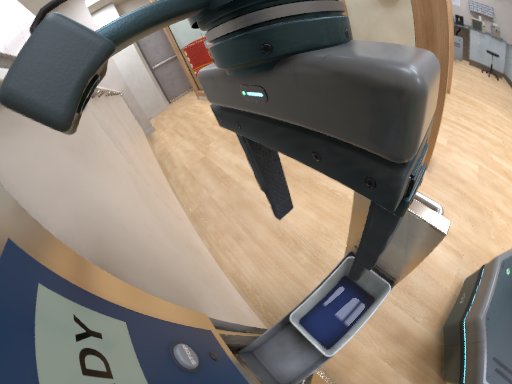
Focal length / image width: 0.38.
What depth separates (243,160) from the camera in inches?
55.13

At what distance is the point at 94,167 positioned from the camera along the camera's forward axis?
231 mm

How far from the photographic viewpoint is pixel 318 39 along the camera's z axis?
46 millimetres

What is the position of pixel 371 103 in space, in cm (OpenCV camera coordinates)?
(2.8, -2.1, 3.8)

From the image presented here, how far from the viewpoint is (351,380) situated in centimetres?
38.7

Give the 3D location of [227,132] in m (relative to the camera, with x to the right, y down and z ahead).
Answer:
(-0.275, -0.574, 1.804)

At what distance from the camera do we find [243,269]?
84.0cm

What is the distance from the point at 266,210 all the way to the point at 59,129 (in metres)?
1.016

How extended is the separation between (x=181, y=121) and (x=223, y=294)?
273.1 cm

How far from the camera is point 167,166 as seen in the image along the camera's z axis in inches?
69.34

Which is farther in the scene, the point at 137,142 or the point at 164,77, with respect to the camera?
the point at 164,77

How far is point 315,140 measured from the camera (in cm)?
6.7

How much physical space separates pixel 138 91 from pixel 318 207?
4178 millimetres

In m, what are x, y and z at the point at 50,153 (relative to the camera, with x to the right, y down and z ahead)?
(-0.222, -0.042, 0.122)

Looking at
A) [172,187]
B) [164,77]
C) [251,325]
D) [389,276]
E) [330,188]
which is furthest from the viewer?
[164,77]

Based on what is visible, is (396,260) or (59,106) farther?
(396,260)

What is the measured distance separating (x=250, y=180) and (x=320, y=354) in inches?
40.18

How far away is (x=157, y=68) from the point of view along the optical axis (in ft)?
11.203

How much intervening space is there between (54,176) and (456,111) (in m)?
2.420

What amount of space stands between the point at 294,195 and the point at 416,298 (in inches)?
31.12

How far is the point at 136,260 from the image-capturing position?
194 mm

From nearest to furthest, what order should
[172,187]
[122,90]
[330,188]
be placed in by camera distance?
[330,188] → [172,187] → [122,90]

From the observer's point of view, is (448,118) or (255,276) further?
(448,118)
